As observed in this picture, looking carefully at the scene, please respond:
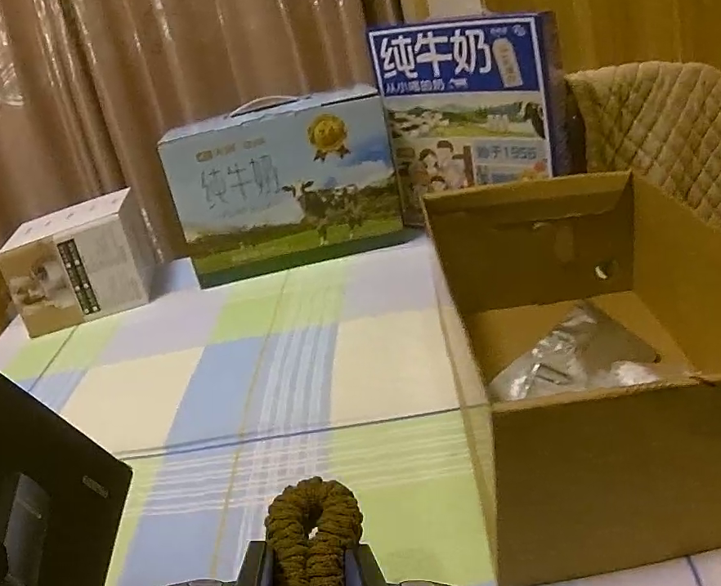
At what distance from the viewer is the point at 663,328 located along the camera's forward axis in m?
0.532

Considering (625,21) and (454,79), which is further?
(625,21)

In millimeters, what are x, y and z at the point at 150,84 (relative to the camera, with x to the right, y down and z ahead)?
(-573, -612, 1599)

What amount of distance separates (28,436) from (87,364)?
0.536 meters

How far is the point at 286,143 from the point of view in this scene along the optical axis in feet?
2.396

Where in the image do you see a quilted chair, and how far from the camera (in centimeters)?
(695,150), 80.6 centimeters

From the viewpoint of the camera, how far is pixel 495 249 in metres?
0.583

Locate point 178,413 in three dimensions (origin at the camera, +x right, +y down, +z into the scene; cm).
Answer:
(-16.9, 11.0, 54.3)

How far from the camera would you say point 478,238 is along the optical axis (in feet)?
1.894

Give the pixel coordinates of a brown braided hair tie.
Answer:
[315, 567]

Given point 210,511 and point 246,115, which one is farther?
point 246,115

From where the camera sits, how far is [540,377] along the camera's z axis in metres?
0.401

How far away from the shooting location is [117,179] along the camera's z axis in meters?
1.637

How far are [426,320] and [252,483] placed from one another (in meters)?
0.259

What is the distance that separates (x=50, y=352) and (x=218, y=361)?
10.68 inches

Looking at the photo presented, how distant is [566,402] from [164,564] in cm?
29.0

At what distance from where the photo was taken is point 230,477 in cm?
45.3

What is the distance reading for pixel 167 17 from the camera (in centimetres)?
149.5

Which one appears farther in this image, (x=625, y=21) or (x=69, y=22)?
(x=69, y=22)
